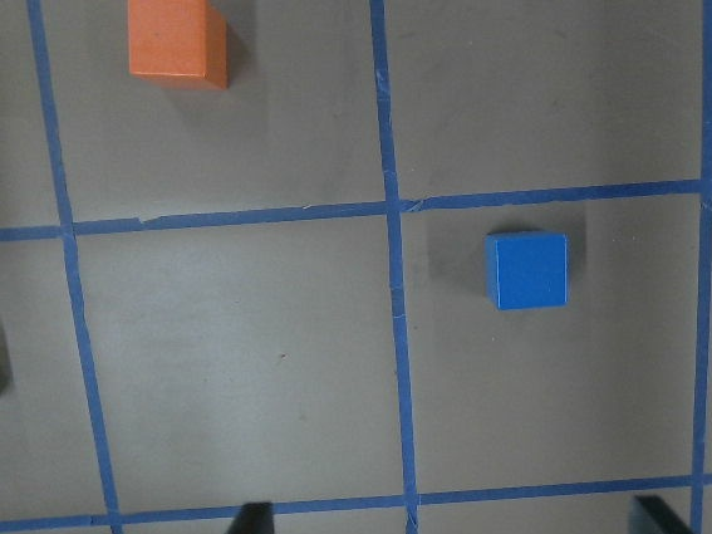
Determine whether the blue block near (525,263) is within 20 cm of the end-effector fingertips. No
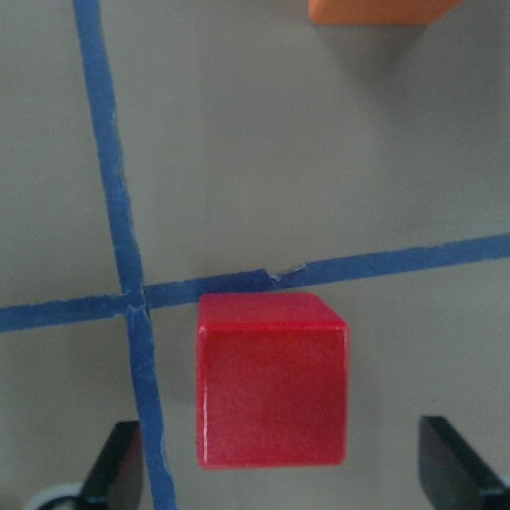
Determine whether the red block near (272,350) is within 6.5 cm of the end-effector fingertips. Yes
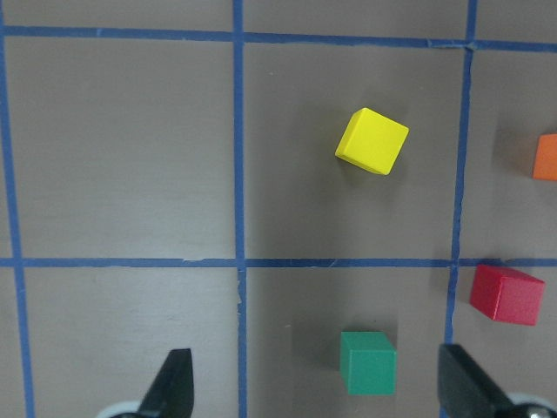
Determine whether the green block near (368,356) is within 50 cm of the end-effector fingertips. Yes
